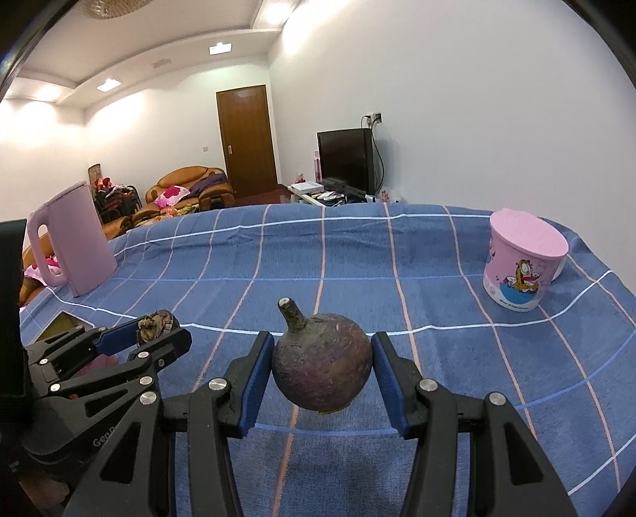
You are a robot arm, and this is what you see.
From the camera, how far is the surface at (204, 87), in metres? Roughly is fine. 2.89 metres.
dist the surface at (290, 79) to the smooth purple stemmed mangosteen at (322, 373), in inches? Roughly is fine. 139 inches.
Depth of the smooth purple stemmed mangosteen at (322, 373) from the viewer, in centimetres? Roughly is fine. 9 centimetres.
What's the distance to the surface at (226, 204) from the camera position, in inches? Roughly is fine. 120 inches.
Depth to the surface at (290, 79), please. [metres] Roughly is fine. 2.45 metres.
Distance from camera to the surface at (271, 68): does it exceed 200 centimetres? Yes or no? Yes.
